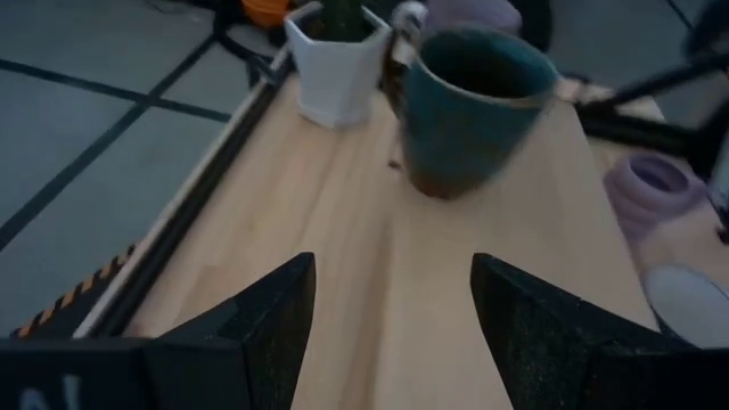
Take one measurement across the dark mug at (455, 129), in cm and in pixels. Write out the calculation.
True size ≈ 13.3 cm
Edge pixels: (439, 197), (481, 26)
Apparent size = √((481 − 439)² + (197 − 26)²) = 176 px
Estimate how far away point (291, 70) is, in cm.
66.1
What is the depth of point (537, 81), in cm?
26.6
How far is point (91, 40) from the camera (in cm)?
211.2
